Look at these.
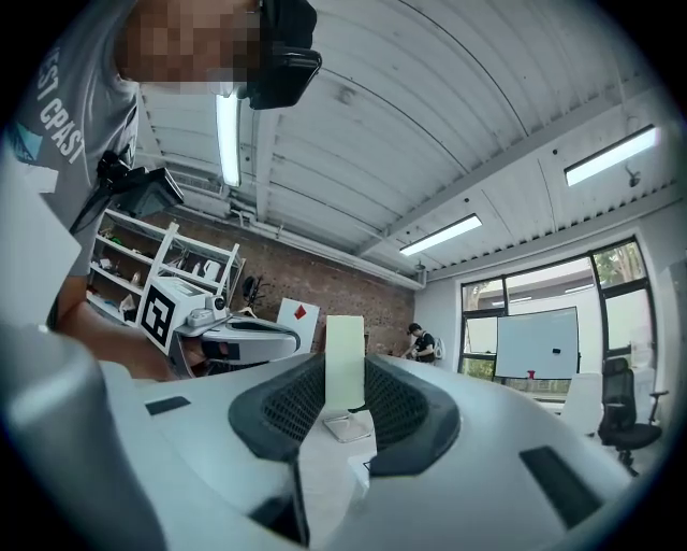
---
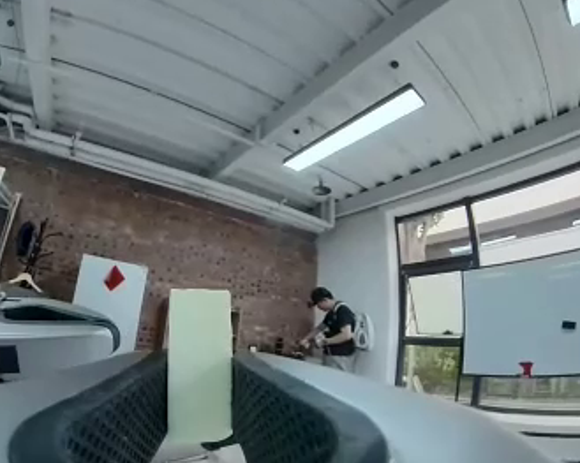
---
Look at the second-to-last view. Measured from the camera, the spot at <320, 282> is 3.04m away.
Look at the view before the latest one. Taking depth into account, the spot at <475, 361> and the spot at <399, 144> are 3.86m apart.
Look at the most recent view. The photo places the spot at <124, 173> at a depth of 2.25m.
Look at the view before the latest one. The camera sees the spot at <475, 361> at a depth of 2.51m.
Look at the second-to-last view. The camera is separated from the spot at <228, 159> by 1.19m.
